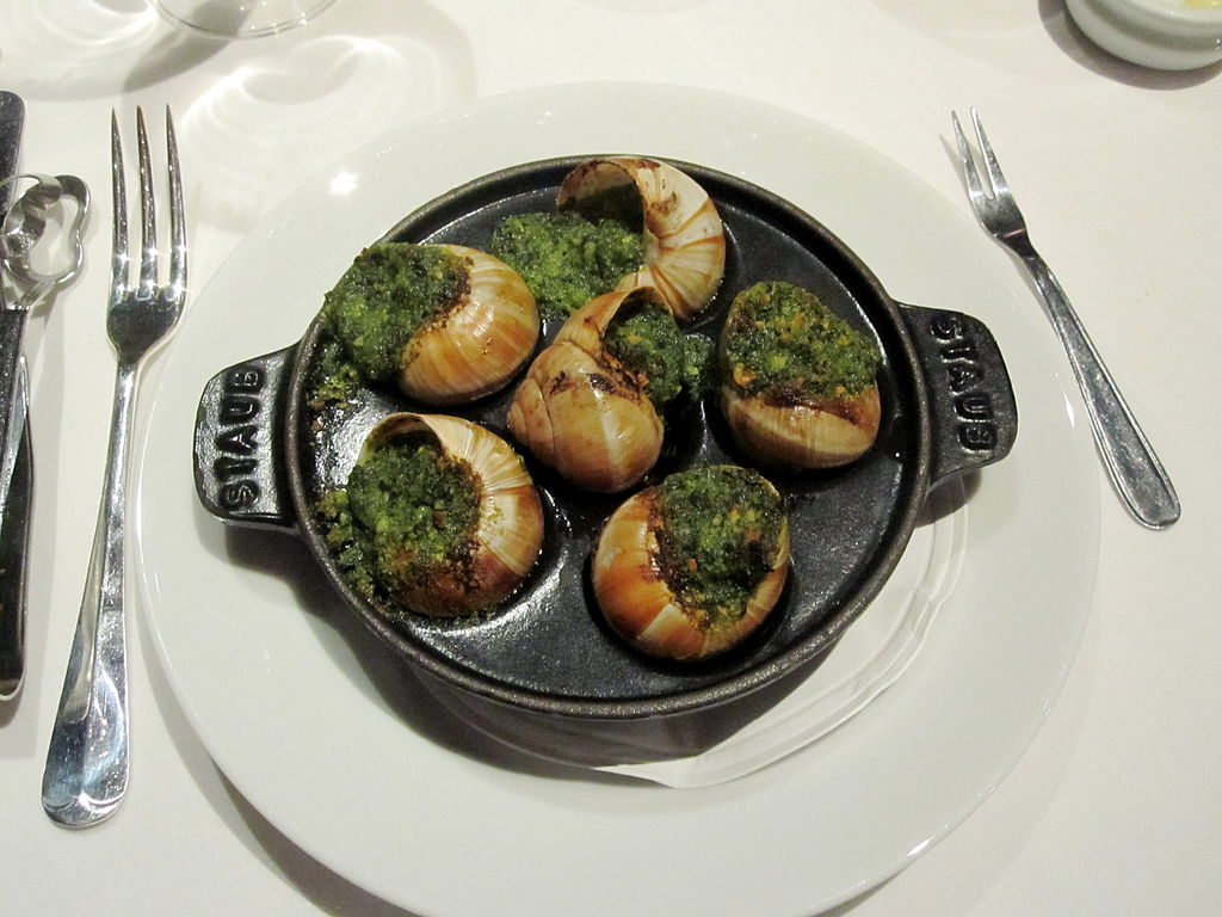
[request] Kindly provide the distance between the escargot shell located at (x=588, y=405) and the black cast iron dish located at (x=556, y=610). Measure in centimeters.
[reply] The distance is about 4.5 cm.
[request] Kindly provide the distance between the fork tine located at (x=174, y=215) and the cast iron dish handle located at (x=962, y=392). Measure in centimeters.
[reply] The distance is about 21.9 cm.
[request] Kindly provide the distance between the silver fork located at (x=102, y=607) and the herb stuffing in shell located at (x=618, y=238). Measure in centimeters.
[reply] The distance is about 15.2 cm.
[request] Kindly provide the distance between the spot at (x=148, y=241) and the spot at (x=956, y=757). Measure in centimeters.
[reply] The distance is about 24.8 cm.
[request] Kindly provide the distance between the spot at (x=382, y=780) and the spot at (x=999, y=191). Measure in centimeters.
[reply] The distance is about 23.2 cm.
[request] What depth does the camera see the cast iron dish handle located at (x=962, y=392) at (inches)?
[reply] Close to 10.6 in.
